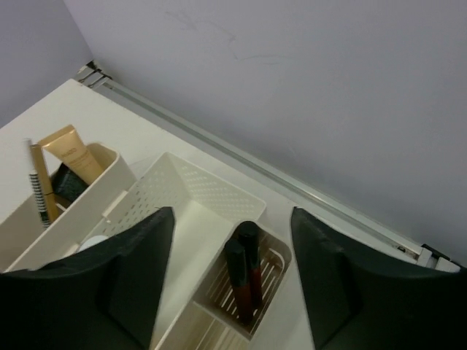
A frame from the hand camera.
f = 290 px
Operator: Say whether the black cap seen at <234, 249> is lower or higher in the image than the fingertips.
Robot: Lower.
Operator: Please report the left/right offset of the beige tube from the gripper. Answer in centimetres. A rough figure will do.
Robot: Left: 14cm.
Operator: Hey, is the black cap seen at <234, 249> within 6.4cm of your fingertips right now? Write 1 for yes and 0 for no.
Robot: 1
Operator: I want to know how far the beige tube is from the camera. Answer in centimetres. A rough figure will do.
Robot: 23cm.
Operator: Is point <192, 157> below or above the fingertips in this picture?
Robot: Above.
